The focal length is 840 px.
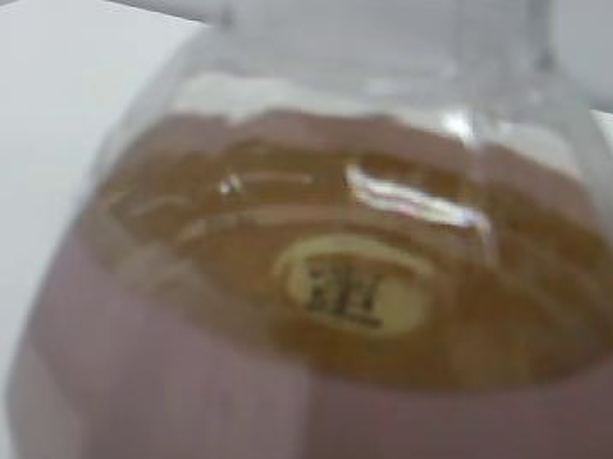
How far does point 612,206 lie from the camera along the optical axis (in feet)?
1.260

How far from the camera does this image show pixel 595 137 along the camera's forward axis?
1.477ft

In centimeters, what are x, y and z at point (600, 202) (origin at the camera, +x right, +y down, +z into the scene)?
(13.5, -1.2, 38.7)

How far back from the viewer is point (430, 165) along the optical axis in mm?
396

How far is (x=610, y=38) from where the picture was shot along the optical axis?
0.489 metres

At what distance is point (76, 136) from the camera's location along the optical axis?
38.2cm

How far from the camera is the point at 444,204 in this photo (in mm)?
367

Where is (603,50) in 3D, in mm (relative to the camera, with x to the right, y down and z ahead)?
(174, -105, 494)

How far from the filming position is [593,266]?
0.340m

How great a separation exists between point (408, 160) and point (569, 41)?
0.172 meters

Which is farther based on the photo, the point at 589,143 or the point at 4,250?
the point at 589,143

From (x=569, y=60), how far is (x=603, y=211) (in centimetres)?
16.1

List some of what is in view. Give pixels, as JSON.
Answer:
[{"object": "bottle", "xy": [336, 401]}]

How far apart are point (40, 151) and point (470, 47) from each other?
280 millimetres

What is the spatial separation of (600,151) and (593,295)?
137 mm

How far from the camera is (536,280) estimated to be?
331 mm

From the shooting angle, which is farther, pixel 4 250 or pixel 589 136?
pixel 589 136
